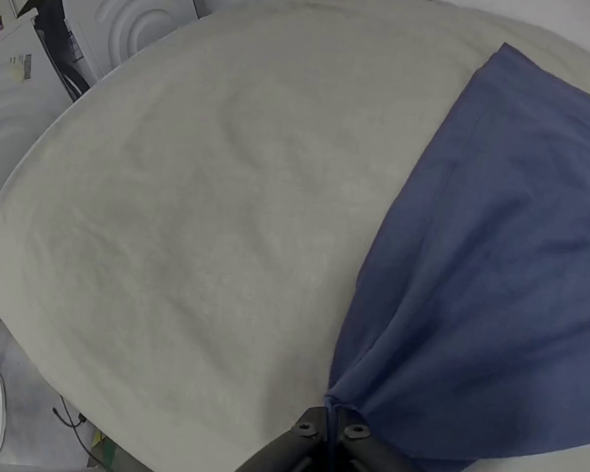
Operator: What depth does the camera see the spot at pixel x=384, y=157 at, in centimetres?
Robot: 17 centimetres
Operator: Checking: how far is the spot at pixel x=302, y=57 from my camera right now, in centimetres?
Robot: 30 centimetres
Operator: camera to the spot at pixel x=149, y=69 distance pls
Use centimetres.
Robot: 44 centimetres
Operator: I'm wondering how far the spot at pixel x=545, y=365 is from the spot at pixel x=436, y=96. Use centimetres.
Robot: 22 centimetres
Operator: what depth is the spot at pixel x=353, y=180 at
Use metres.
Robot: 0.16 metres
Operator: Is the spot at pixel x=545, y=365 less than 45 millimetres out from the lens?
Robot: no
